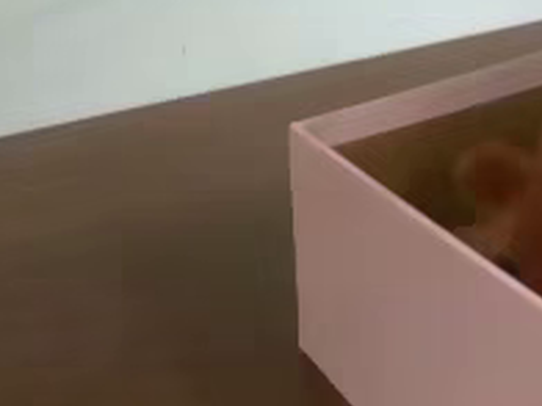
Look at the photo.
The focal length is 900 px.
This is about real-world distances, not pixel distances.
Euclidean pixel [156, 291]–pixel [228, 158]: 0.136 metres.
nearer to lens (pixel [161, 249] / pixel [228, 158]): Pixel [161, 249].
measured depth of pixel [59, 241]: 0.469 metres.
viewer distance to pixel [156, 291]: 0.426 metres.
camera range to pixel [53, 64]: 0.586 metres.
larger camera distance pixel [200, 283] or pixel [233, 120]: Pixel [233, 120].
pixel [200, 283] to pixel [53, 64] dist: 0.230 metres.
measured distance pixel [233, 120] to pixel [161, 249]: 0.153 metres.
